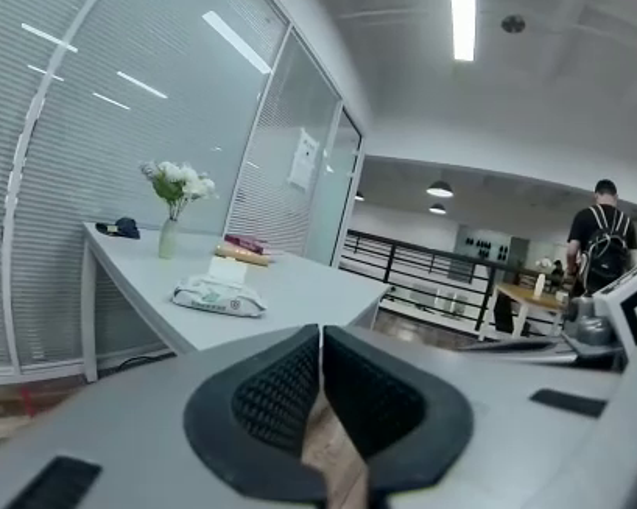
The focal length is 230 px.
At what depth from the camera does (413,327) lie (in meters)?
2.79

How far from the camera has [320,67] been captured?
1.73 metres

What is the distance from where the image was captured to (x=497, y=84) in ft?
7.45

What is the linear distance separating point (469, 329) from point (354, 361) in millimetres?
3526

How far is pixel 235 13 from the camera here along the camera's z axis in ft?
2.90

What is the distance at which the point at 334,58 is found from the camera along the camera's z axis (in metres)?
1.86

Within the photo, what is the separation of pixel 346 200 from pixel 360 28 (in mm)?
2321

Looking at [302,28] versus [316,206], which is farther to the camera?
[316,206]

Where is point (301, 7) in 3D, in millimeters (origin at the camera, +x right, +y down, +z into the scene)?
(-146, -1966, 1252)

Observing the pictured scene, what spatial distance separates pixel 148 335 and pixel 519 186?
5.25 m

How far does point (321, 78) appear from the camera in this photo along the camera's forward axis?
1829 millimetres

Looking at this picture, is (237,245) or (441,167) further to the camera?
(441,167)

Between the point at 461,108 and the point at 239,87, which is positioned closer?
the point at 239,87

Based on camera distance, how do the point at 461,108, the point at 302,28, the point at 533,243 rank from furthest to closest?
the point at 533,243 → the point at 461,108 → the point at 302,28

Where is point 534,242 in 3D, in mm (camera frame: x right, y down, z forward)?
(3784, -58, 3283)

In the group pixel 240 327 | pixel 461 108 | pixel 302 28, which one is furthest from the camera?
pixel 461 108

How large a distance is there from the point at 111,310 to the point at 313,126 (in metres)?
2.05

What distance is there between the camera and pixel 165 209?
1.05 m

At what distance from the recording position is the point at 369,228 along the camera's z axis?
178.31 inches

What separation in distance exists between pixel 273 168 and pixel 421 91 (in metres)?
2.79

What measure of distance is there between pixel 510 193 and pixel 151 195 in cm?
491.3

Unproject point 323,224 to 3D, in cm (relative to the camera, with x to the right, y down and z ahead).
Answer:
(5.6, -35.3, 280.7)

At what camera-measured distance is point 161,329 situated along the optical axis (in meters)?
0.40
